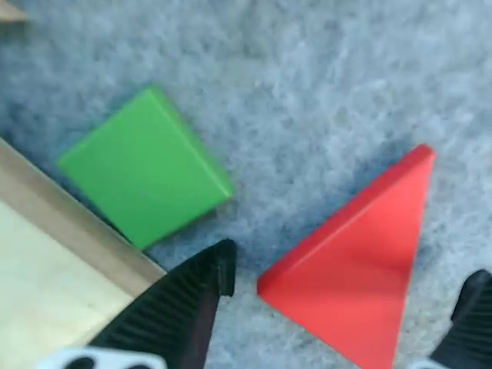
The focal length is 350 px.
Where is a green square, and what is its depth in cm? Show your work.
Location: (145, 166)
Opposite edges: (105, 122), (186, 223)
Size in the image = √((186 - 105)² + (223 - 122)²) = 129 px
Actual size ≈ 3.4 cm
Distance from the camera = focal length · actual size / size in the image = 350 · 3.4 / 129 = 9.2 cm
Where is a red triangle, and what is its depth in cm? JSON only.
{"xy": [354, 277], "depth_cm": 10.7}
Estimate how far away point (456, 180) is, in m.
0.104
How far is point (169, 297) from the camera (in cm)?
9.2
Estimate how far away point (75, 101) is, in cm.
9.3
